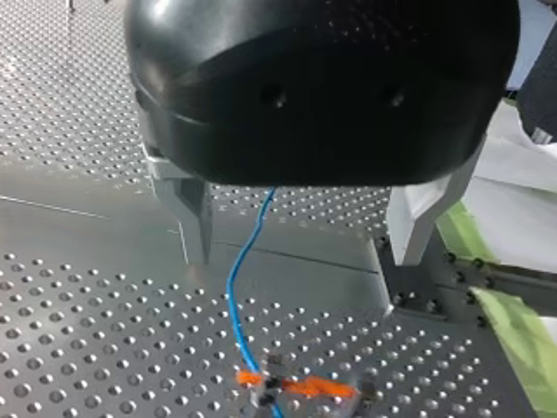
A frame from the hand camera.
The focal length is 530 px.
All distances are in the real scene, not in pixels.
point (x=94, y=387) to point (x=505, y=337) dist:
0.329 m
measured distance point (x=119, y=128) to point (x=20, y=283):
0.266 m
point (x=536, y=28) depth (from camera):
1.150 m
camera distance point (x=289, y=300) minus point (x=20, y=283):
0.055 m
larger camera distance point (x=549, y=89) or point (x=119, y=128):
Point (x=549, y=89)
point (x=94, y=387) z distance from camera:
0.310 m
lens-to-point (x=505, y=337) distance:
0.446 m
